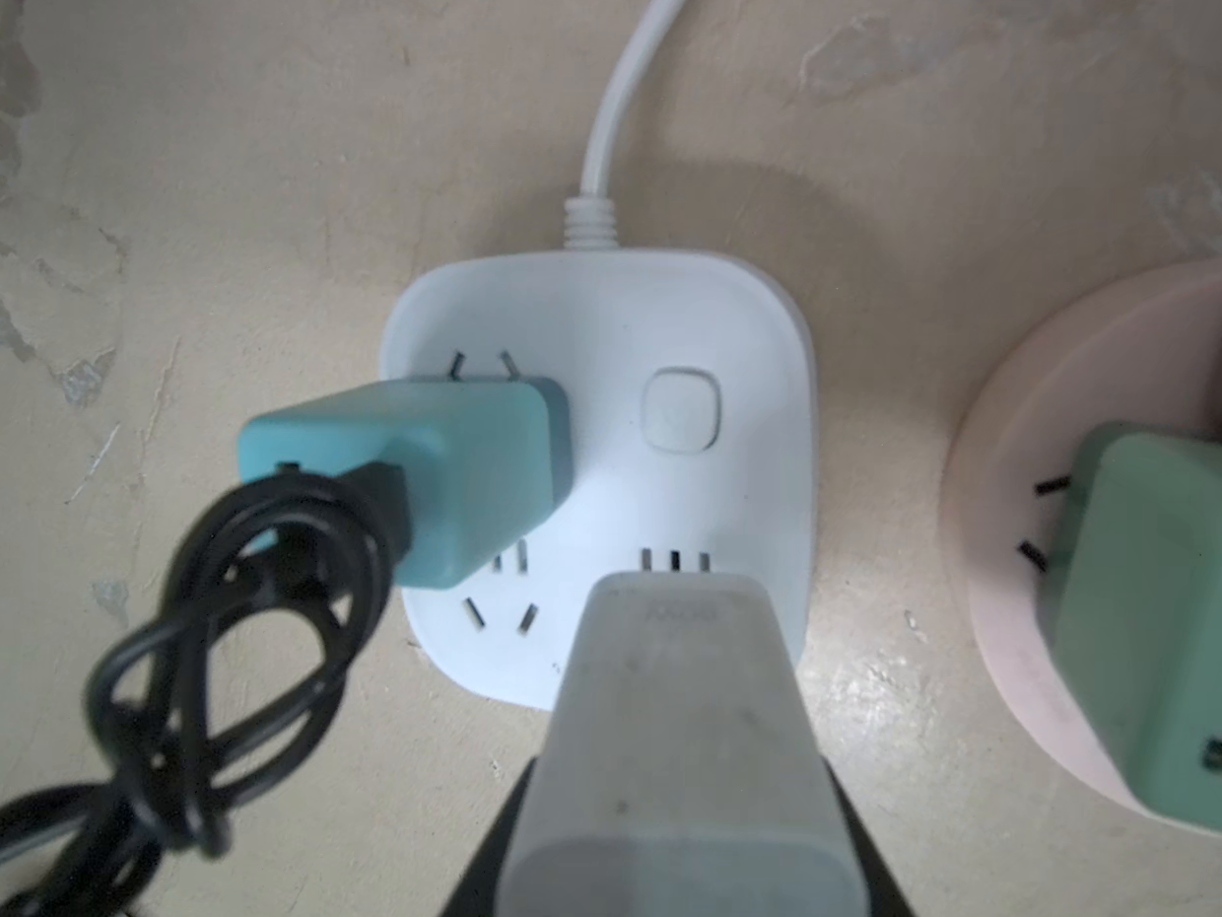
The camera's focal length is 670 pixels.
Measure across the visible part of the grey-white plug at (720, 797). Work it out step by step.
Real size ~ 2.8 cm
Opposite edges: (525, 797), (835, 797)
Size in the image = 835 - 525 = 310 px
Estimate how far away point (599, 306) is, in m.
0.135
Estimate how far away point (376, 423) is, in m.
0.101
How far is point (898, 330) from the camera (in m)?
0.150
